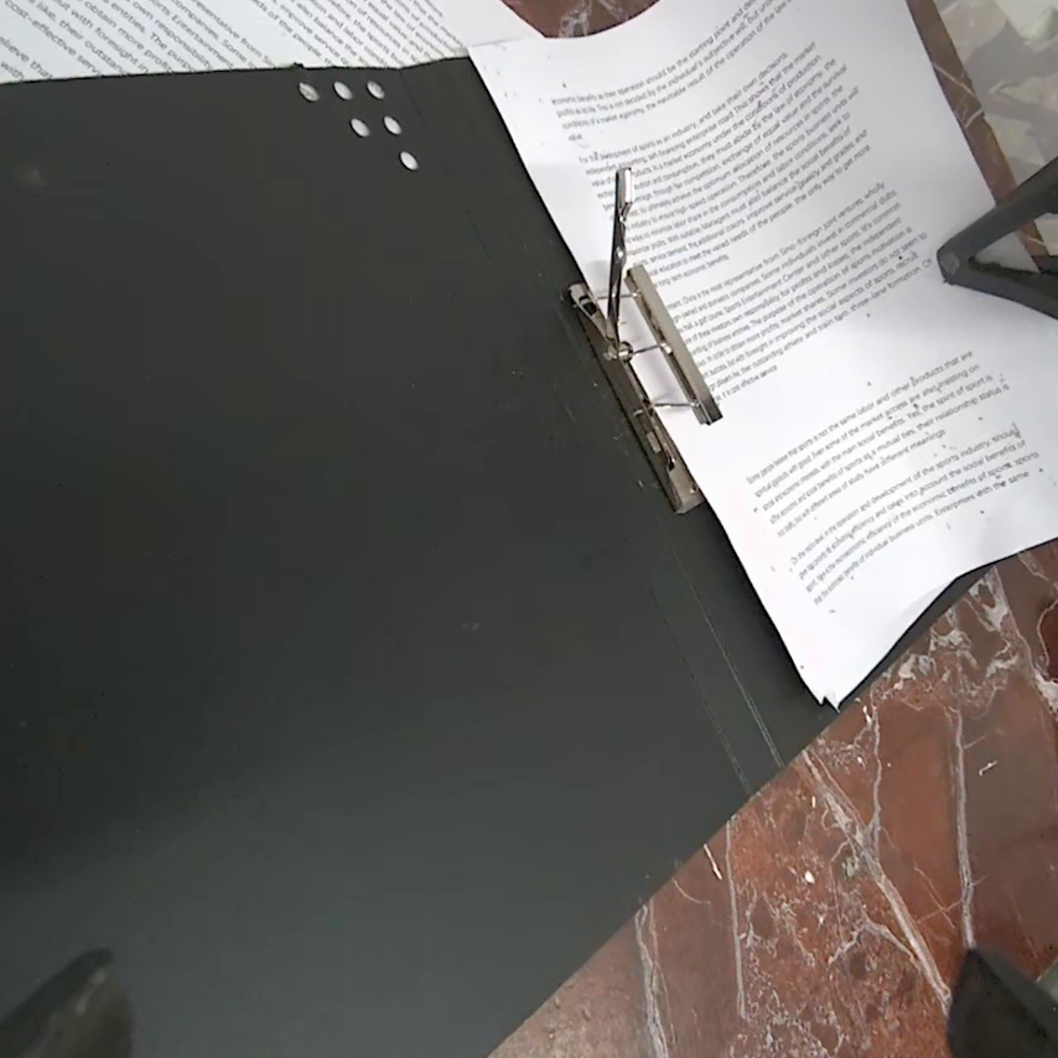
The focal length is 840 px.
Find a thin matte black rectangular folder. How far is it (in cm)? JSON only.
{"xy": [315, 689], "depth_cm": 25.0}
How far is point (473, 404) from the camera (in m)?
0.310
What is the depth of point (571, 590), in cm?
30.9
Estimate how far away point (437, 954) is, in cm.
24.6
